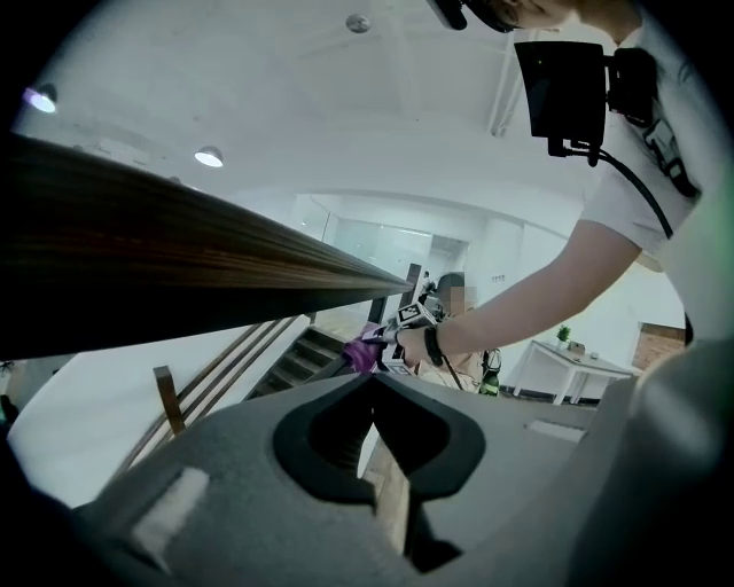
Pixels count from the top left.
> What's the depth to the surface at x=282, y=184? Round it. Tell me briefly.
Around 2.7 m.
> Check which of the surface at x=287, y=139 and the surface at x=414, y=273 is farther from the camera. Answer in a sentence.
The surface at x=287, y=139 is deeper.
> Tell me whether the surface at x=286, y=352 is closer to the camera than the surface at x=318, y=162. Reply YES or NO.
YES.
> Find the depth of the surface at x=298, y=325. Round it. Answer in a sentence.
I'd say 2.4 m.
> please estimate depth for the surface at x=357, y=175
Round it. Tell me briefly.
About 2.3 m.
> Not the pixel distance, the real one: how far is the surface at x=318, y=162 from the surface at x=414, y=273? Round it. Tell me briefly.
Roughly 2.4 m in a straight line.
